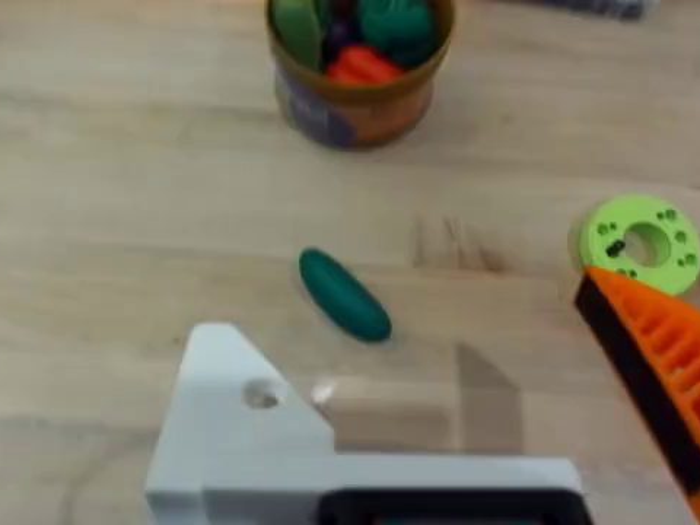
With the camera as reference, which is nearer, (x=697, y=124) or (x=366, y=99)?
(x=366, y=99)

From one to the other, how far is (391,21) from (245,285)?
228mm

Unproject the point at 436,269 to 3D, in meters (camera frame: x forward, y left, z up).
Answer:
(0.426, -0.069, -0.005)

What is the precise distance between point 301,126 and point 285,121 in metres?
0.02

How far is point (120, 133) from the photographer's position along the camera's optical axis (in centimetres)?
45.3

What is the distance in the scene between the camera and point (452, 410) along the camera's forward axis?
1.287 feet

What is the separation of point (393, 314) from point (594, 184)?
20.8cm

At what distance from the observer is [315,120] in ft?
1.38

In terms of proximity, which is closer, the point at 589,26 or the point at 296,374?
the point at 296,374

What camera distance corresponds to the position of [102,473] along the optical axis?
1.197ft

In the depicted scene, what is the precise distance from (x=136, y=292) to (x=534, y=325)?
310 mm

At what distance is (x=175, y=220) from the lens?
1.405ft

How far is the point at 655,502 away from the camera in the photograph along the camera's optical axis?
382 millimetres

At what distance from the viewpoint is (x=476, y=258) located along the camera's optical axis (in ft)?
1.41

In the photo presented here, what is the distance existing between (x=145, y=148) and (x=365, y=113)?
195 millimetres

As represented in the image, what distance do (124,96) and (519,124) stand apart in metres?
0.35

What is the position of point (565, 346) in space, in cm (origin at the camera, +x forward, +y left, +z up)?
(41.2, -16.4, -6.4)

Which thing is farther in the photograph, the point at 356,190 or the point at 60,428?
the point at 356,190

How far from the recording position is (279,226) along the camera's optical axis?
1.414 ft

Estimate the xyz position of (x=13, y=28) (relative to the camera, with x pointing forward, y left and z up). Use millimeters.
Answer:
(487, 315, 219)

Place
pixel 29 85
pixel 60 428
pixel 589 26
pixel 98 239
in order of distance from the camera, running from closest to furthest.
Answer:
pixel 60 428
pixel 98 239
pixel 29 85
pixel 589 26

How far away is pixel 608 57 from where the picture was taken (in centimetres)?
50.6

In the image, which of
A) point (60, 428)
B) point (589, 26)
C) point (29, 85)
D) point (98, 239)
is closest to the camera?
point (60, 428)
